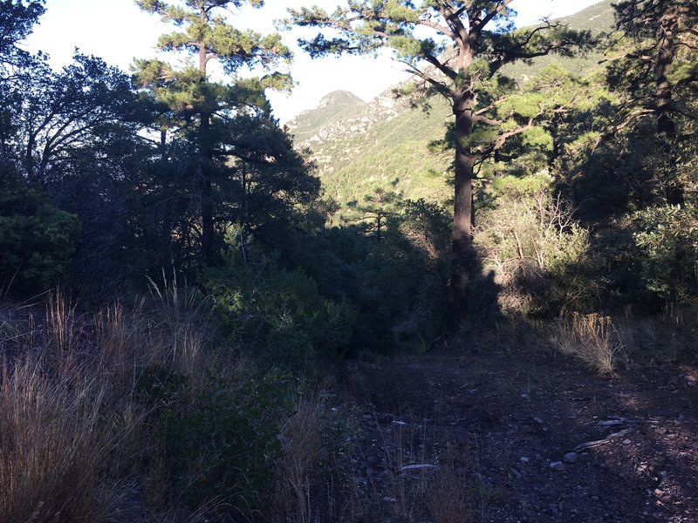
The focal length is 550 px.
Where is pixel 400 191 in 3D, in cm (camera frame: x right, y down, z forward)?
(480, -661, 5188)

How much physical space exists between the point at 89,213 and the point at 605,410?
8278 millimetres

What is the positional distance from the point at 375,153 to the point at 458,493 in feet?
235

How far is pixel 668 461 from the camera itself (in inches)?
178

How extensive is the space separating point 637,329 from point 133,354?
8536mm

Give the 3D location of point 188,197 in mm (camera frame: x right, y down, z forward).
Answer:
(-4817, -1919, 16500)

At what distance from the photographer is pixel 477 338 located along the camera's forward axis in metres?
13.7

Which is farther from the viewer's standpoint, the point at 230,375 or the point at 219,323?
the point at 219,323

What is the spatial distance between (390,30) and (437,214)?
19.6 ft

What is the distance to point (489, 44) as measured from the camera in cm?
1633

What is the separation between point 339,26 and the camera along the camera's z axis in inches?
622

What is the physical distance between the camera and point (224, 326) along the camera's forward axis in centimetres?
773

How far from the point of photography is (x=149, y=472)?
3383 millimetres

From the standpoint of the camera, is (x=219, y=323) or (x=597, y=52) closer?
(x=219, y=323)

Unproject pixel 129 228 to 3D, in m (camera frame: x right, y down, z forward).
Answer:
(-5.69, -0.85, 14.30)

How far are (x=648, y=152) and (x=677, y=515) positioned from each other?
1304 centimetres

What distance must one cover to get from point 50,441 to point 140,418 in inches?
34.6

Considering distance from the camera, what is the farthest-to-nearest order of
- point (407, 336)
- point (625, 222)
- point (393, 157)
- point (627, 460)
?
1. point (393, 157)
2. point (407, 336)
3. point (625, 222)
4. point (627, 460)

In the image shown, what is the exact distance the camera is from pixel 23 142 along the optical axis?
13656 mm

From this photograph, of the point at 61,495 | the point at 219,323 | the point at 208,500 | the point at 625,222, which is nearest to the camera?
the point at 61,495

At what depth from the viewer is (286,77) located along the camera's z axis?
68.9 feet

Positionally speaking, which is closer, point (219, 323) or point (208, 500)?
point (208, 500)

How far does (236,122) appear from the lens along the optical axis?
18.8 meters
